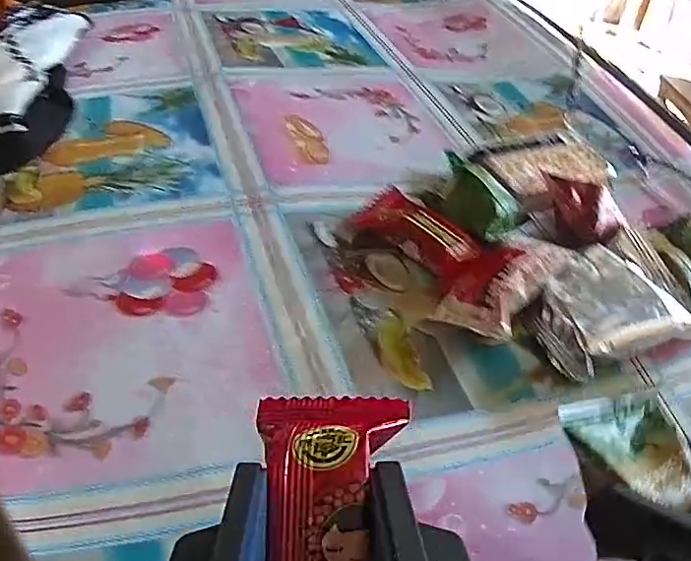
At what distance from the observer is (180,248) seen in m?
0.268

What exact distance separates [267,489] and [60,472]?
0.112 meters

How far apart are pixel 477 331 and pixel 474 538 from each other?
0.281ft

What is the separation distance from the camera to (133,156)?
31.7 centimetres

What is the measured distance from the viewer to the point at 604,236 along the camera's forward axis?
0.947ft

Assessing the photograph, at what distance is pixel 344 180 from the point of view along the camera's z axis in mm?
325

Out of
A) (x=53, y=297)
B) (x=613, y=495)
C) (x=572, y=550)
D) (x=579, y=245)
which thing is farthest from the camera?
(x=579, y=245)

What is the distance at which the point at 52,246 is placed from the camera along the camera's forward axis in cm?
25.7

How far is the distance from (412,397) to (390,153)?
6.82 inches

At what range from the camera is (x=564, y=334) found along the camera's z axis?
0.808 feet

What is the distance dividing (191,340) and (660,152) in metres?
0.367

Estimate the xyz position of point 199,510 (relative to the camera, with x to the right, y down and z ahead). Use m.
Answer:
(-0.048, 0.075, 0.183)

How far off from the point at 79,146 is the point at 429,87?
0.252 m

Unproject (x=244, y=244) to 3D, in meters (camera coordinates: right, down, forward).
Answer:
(-0.046, -0.017, 0.275)

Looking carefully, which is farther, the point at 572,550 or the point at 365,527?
the point at 572,550

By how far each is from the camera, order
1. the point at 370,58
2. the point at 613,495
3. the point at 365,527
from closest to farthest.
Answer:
the point at 365,527 → the point at 613,495 → the point at 370,58

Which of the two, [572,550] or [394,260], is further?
[394,260]

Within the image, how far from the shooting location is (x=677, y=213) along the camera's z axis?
1.182ft

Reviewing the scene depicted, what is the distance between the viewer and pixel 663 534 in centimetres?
13.1

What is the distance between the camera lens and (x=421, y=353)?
24.6 centimetres

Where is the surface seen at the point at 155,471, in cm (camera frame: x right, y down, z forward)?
(-6.4, 6.4, 19.0)

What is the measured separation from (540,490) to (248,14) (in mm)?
451

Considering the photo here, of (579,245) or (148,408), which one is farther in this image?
(579,245)
